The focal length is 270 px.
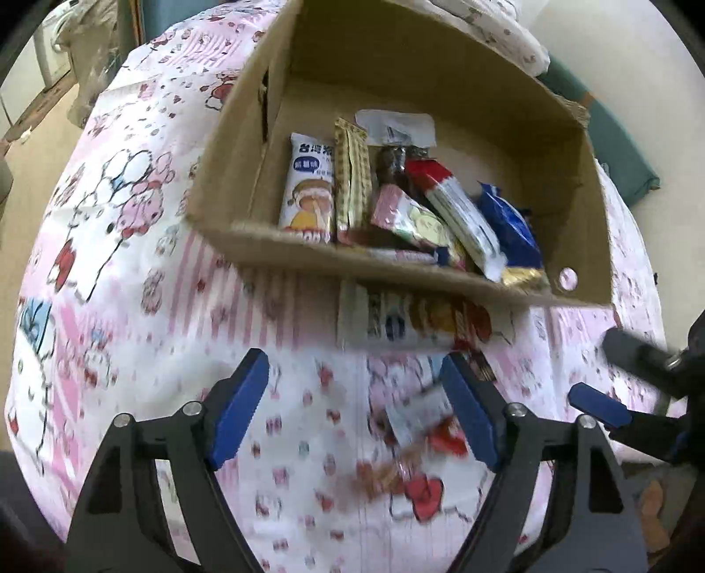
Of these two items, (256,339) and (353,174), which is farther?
(353,174)

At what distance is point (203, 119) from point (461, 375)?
27.9 cm

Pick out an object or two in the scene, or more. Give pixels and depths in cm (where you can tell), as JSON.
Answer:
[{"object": "printed pillow", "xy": [498, 26]}, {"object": "white-and-orange packet", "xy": [409, 319], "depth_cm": 19.0}, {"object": "open cardboard box", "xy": [440, 66], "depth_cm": 15.9}, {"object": "teal cushion", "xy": [625, 154]}]

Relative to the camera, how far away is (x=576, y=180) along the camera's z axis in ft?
0.601

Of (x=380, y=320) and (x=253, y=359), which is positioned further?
(x=380, y=320)

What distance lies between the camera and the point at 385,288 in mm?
193

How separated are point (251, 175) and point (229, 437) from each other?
5.74 inches

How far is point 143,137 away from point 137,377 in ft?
0.677

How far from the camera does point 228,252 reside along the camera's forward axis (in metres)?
0.121

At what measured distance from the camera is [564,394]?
0.202m

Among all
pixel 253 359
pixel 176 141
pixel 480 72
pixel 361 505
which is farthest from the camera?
pixel 176 141

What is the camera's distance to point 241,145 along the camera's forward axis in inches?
4.35

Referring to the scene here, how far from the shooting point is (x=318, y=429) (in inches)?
5.58

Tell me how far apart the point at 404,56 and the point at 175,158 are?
20.2 centimetres

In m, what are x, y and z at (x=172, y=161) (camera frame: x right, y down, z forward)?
(-0.149, -0.100, 0.170)

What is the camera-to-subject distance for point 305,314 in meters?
0.167

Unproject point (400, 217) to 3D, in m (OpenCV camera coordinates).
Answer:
(0.030, -0.042, 0.171)

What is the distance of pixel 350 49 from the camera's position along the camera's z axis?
0.503 feet
